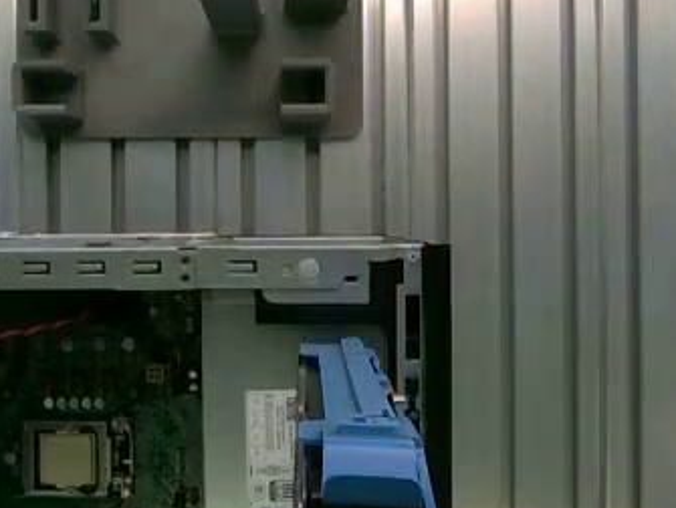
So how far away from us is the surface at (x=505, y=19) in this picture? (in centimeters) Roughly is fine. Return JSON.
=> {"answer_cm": 49}
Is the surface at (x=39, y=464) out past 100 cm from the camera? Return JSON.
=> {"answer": false}
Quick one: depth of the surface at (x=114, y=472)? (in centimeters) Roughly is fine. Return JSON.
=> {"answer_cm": 47}
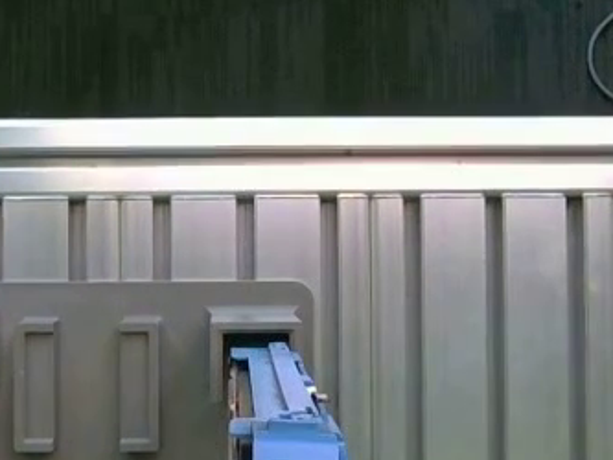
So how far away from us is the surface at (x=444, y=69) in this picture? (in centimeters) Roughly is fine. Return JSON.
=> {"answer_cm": 119}
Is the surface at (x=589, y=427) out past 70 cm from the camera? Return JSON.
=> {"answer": false}
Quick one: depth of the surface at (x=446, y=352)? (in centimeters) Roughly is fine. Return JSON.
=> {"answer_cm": 35}
